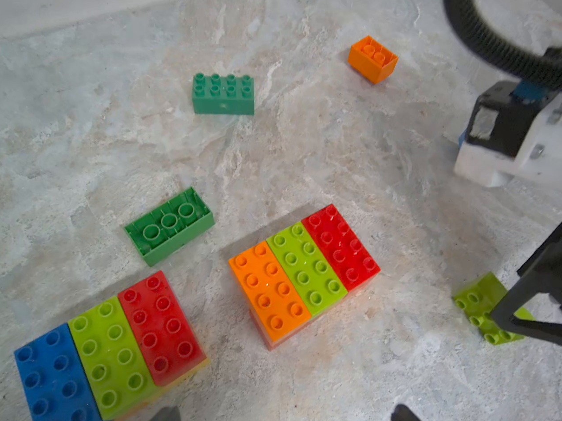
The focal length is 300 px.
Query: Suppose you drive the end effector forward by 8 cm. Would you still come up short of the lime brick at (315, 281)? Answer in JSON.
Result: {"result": true}
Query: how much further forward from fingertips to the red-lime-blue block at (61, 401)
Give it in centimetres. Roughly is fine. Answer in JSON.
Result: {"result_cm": 5}
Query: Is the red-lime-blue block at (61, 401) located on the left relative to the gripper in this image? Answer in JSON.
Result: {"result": true}
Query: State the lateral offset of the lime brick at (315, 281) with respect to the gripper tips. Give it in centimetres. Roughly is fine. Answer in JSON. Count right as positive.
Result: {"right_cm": 2}
